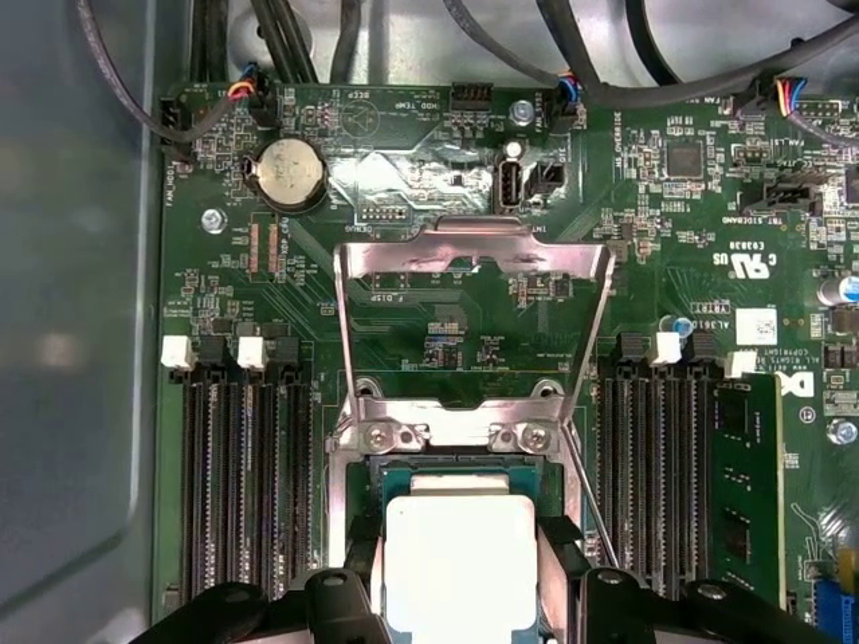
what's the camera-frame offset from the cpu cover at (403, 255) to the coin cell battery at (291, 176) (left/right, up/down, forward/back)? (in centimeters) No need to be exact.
4 cm to the left, 3 cm up, 4 cm forward
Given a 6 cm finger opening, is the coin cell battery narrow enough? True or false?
True
